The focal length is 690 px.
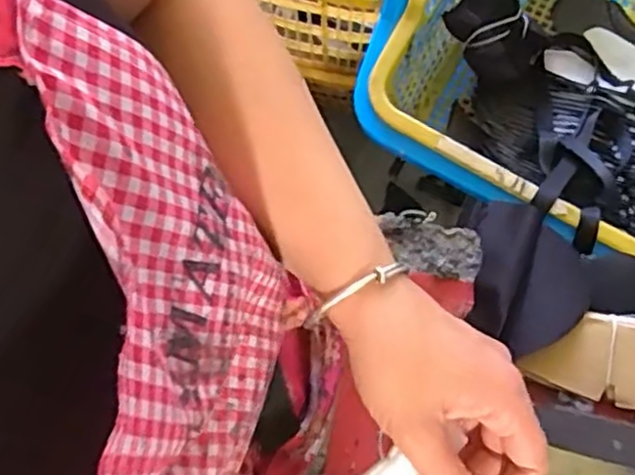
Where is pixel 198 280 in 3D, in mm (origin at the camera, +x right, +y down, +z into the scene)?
(-43, 15, 264)

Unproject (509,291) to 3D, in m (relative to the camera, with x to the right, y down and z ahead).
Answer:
(0.166, 0.046, 0.588)

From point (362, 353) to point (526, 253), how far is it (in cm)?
31.1

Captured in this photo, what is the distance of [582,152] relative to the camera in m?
0.70

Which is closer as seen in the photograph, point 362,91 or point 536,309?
point 536,309

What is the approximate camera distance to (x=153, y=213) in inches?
9.45

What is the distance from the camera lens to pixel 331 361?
0.46 m

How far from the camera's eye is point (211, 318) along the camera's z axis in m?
0.27

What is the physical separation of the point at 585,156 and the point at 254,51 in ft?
1.53

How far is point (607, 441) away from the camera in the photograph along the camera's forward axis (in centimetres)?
34.6

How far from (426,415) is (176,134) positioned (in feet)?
0.57

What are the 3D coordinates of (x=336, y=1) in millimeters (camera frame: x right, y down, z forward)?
(26, -328, 918)

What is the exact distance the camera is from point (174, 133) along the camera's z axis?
0.26 metres

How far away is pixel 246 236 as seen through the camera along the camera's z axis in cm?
29.9

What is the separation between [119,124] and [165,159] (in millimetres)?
23

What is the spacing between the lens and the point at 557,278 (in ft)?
1.90

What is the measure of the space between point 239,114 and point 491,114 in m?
0.50

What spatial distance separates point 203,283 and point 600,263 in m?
0.43

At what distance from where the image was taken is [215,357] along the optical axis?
275 millimetres
